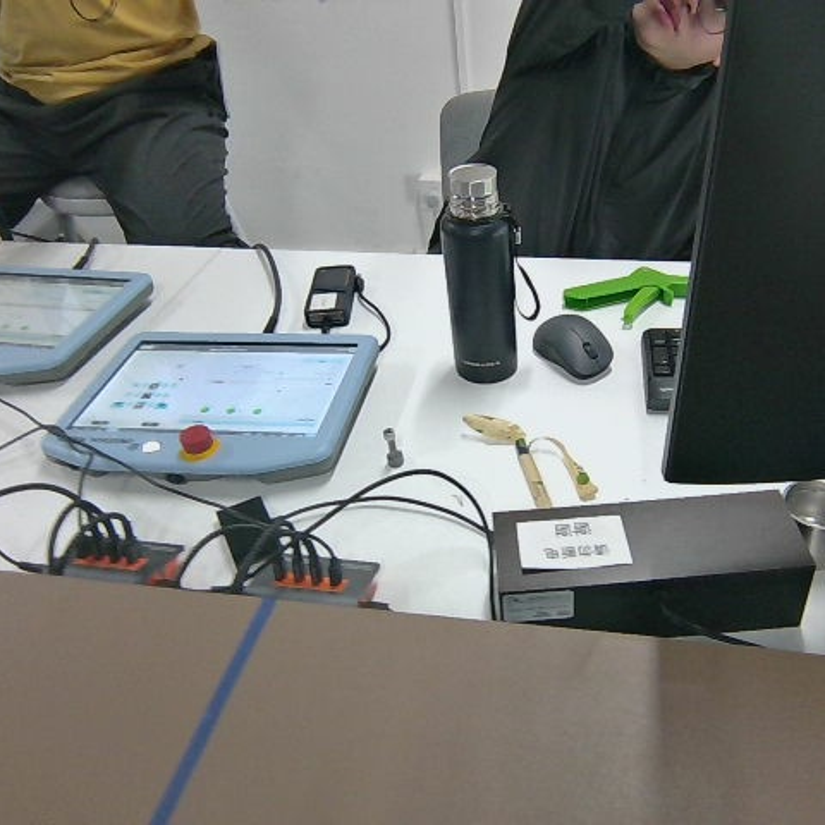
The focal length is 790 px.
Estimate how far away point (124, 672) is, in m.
0.473
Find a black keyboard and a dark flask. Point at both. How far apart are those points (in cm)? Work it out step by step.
Black keyboard: at (664, 339), depth ≈ 88.7 cm
Dark flask: at (476, 224), depth ≈ 76.4 cm
Offset in the image plane ≈ 22.7 cm
Depth offset = 88.7 − 76.4 = 12.3 cm
Total distance = √(offset in the image plane² + depth offset²) = √(22.7² + 12.3²) = 25.8 cm
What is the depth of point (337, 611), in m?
0.502
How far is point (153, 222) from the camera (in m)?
1.331
